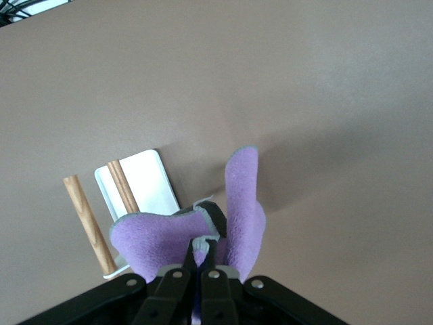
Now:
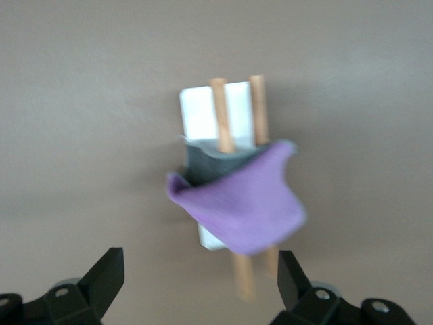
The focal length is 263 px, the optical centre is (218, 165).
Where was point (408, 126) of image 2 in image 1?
[327, 151]
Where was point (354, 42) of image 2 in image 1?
[240, 88]
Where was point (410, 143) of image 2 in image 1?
[336, 167]
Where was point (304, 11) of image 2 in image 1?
[183, 74]
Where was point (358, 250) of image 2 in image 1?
[314, 286]
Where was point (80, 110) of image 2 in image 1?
[24, 201]
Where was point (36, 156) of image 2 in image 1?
[0, 244]
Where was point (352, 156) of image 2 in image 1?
[274, 193]
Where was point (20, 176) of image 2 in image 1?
out of view
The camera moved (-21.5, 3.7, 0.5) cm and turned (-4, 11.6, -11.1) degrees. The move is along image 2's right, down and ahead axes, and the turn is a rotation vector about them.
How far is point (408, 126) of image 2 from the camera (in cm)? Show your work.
Match in image 1: (327, 151)
Lens distortion: small
With the camera's turn undone = (327, 151) rotated by (4, -11.6, 11.1) degrees = (272, 149)
Disparity in x = 272 - 408 = -136 px
Pixels from centre = 272 - 218 = 54 px
Depth = (focal length * move right - pixels from centre * move ahead) / disparity = (263 * (-21.5) - 54 * 0.5) / (-136) = (-5654.5 - 27) / (-136) = -5681.5 / (-136) = 41.8 cm
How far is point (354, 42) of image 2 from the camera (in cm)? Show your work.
Match in image 1: (240, 88)
Lens distortion: small
With the camera's turn undone = (240, 88) rotated by (4, -11.6, 11.1) degrees = (203, 69)
Disparity in x = 203 - 354 = -151 px
Pixels from centre = 203 - 218 = -15 px
Depth = (focal length * move right - pixels from centre * move ahead) / disparity = (263 * (-21.5) - (-15) * 0.5) / (-151) = (-5654.5 - (-7.5)) / (-151) = -5647 / (-151) = 37.4 cm
